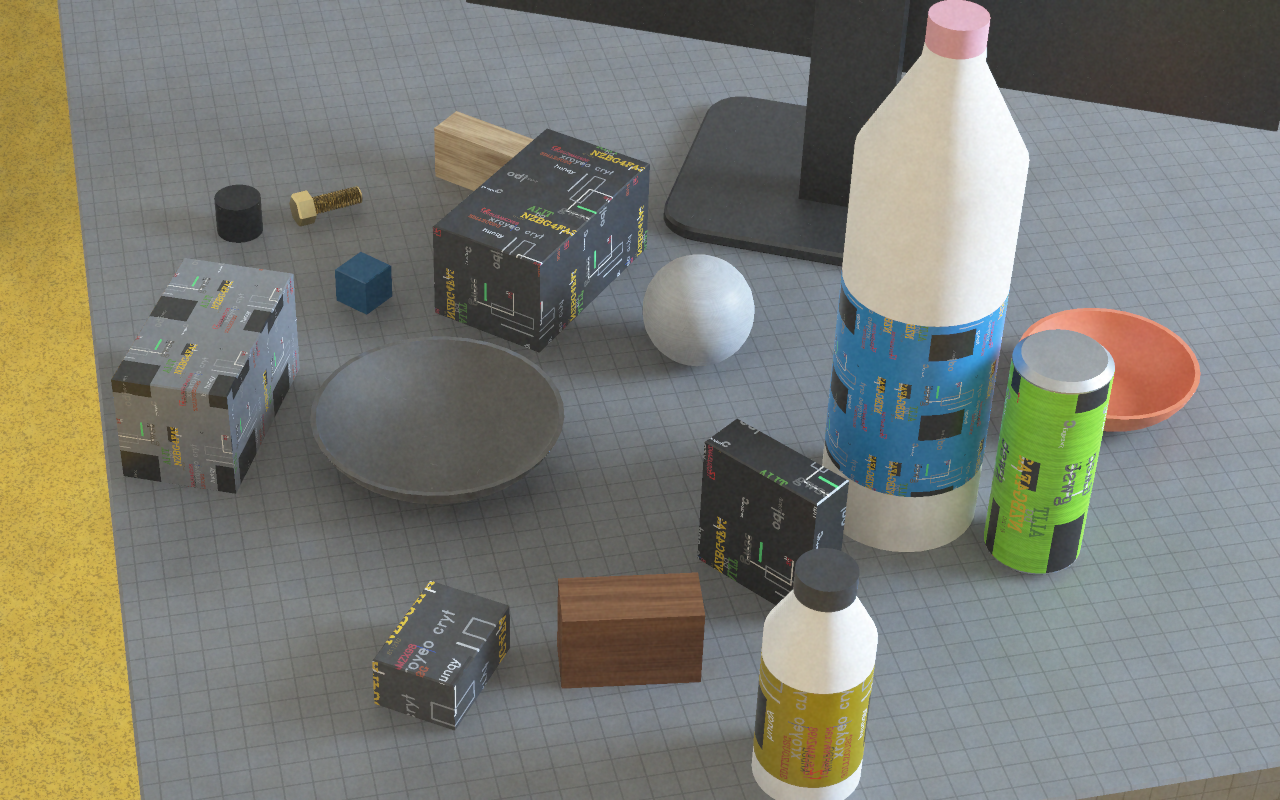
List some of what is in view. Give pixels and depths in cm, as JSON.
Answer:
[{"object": "block", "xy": [630, 630], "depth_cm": 124.1}, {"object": "cube", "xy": [363, 283], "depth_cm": 149.2}]

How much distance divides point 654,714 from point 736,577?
0.109 meters

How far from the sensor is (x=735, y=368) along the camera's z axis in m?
1.476

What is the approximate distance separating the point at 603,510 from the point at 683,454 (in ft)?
0.222

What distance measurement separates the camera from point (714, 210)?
1590mm

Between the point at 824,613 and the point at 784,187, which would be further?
the point at 784,187

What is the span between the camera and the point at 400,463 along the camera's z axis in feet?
4.566

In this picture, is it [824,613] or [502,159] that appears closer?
[824,613]

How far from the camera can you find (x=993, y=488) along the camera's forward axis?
132.9cm

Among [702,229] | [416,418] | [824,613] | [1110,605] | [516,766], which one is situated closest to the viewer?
[824,613]

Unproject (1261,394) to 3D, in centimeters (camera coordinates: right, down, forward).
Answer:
(37.2, -0.3, 147.3)

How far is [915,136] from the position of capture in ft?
3.958

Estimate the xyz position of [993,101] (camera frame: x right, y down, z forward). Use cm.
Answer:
(17.4, -14.7, 120.9)

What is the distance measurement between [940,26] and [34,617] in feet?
5.268

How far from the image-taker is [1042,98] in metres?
1.730

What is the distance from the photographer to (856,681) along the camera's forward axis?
1157mm

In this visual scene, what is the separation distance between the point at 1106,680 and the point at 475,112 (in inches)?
25.35

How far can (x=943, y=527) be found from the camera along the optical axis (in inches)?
53.09
